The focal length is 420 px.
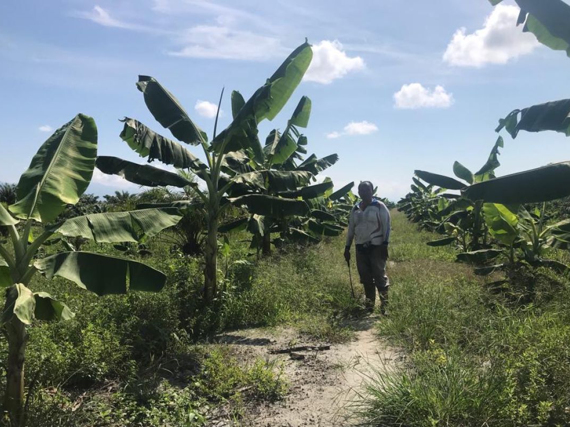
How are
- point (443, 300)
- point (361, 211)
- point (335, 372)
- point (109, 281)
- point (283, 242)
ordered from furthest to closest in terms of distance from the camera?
1. point (283, 242)
2. point (361, 211)
3. point (443, 300)
4. point (335, 372)
5. point (109, 281)

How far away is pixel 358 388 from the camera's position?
4067 mm

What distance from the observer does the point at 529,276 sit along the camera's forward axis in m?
6.14

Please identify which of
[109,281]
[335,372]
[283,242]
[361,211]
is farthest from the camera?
[283,242]

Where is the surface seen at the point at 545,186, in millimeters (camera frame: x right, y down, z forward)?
(2365, -244, 3718)

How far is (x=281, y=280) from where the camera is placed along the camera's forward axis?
7.65 m

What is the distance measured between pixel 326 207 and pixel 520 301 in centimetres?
1246

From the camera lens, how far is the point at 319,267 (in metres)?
9.31

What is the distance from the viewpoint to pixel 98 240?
3.85 metres

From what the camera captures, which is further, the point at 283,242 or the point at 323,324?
the point at 283,242

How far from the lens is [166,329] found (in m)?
5.25

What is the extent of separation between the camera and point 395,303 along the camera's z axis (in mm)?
6021

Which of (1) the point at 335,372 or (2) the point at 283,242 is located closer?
(1) the point at 335,372

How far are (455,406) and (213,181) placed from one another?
4.57 metres

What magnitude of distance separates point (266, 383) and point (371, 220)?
3410 mm

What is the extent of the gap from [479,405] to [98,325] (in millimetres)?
4147

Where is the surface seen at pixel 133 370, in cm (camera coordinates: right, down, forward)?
(-153, 159, 424)

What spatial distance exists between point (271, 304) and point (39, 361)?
3332mm

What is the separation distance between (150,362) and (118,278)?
1.60 meters

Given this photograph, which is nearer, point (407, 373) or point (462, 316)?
point (407, 373)

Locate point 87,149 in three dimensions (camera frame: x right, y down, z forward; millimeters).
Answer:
(-2048, -667, 4354)

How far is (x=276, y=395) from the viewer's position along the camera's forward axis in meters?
4.02

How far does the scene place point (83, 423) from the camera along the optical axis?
11.4ft
